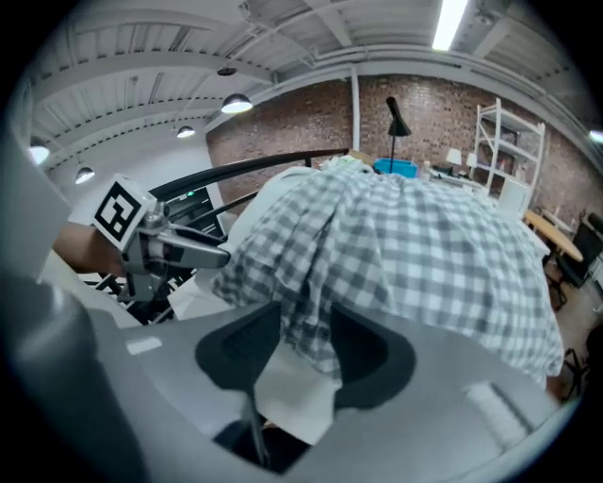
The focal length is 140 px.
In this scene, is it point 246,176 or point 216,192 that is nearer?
point 246,176

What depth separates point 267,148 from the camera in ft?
11.282

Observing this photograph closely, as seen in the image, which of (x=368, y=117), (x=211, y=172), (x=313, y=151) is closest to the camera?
(x=211, y=172)

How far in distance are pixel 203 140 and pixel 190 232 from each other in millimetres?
7064

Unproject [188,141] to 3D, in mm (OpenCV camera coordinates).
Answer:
(-4459, -3657, 3978)

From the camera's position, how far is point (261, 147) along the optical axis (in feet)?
11.500

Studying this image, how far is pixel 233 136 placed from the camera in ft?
12.502

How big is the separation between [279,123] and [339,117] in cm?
149.9

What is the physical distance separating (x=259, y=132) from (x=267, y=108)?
667 millimetres

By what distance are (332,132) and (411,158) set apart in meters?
1.578

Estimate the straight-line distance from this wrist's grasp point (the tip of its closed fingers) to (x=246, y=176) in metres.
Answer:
5.160

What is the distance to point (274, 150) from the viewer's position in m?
3.357

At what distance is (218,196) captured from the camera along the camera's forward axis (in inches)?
237.11

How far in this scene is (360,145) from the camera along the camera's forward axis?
2.323 m

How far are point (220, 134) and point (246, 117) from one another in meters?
1.657

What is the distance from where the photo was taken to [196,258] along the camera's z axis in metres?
0.146

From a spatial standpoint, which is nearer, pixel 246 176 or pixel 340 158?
pixel 340 158

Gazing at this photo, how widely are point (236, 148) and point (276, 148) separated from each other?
1.774m

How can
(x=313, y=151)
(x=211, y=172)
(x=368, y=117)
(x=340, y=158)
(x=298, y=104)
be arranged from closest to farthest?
(x=211, y=172) → (x=340, y=158) → (x=313, y=151) → (x=368, y=117) → (x=298, y=104)

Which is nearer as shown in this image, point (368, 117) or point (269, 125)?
point (368, 117)

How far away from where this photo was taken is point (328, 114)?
7.516 ft

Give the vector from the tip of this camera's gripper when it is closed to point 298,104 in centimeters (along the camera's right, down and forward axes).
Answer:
(-12.4, -289.6, 232.1)

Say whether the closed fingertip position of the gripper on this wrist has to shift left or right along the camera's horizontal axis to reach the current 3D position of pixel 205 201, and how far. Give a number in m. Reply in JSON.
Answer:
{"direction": "left", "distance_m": 4.527}

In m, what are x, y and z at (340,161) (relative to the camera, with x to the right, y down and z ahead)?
(0.204, -0.413, 0.732)

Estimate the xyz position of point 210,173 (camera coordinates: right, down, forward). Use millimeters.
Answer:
(-480, -320, 618)

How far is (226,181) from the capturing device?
519.2 centimetres
